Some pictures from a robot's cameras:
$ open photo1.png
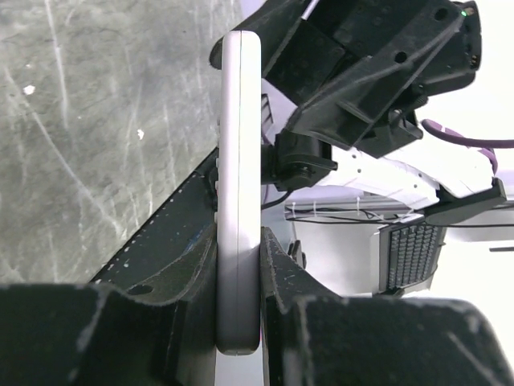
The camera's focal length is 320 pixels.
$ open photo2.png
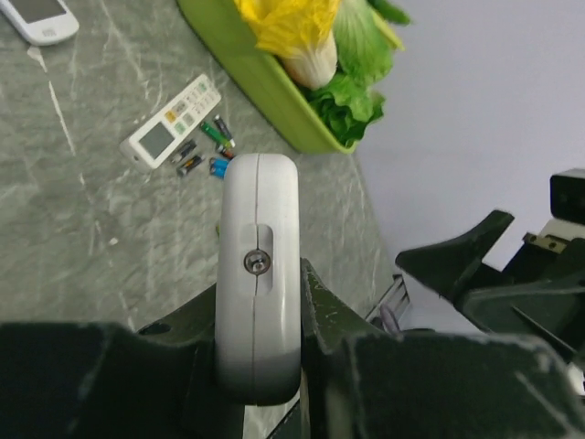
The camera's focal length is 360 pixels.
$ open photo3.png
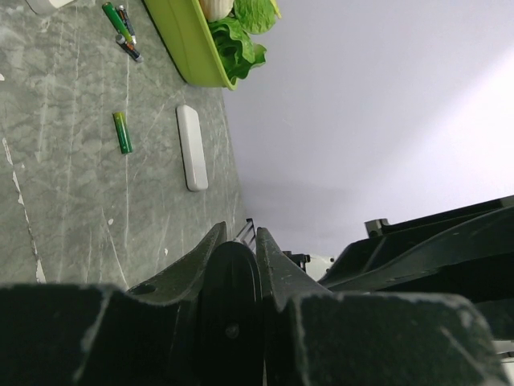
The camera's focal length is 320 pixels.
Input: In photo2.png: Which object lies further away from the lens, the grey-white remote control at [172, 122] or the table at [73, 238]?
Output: The grey-white remote control
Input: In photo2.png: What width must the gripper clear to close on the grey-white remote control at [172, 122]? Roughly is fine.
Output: 35 mm
